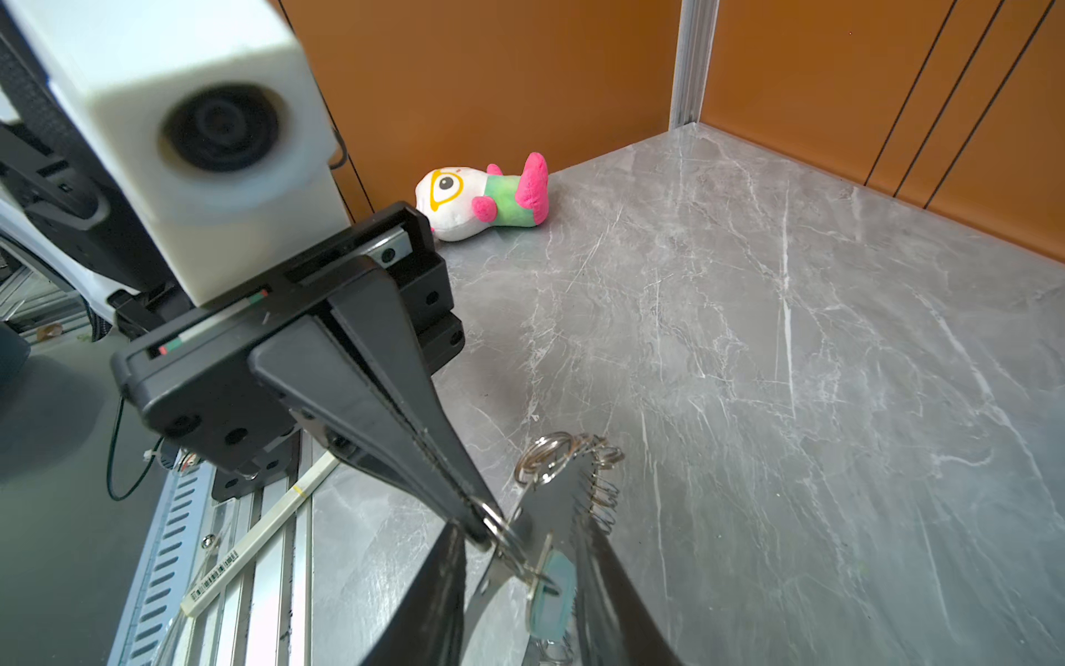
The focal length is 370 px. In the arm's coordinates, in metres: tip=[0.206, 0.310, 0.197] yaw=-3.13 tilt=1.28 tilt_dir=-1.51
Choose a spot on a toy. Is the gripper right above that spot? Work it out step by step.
Toy: at (467, 200)
Spot straight below the gripper: (567, 659)
Error right in the picture ≈ -0.091 m
Error up in the picture ≈ 0.423 m
Picture right, in the arm's axes = (cos(yaw), sin(yaw)) = (cos(-3.13), sin(-3.13)) = (-1.000, -0.012)
Picture up, in the arm's axes = (-sin(yaw), cos(yaw)) = (0.012, -1.000)
Move = error right * picture right + error up * picture up = -0.091 * (-1.000, -0.012) + 0.423 * (0.012, -1.000) = (0.096, -0.422) m
New position = tip + move = (0.206, 0.310) + (0.096, -0.422) = (0.302, -0.112) m
Length of the move = sqrt(0.096^2 + (-0.422)^2) = 0.433 m
Lined up (within 0.02 m)? 0.433 >= 0.02, so no
